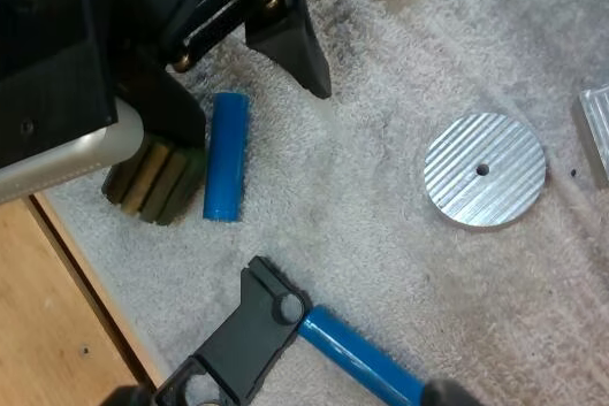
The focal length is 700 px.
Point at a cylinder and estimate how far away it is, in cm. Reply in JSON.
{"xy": [227, 155], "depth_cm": 35.1}
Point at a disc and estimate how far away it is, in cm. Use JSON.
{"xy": [482, 170], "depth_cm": 30.3}
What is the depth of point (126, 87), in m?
0.265
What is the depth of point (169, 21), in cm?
24.9
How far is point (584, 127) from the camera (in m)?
0.299
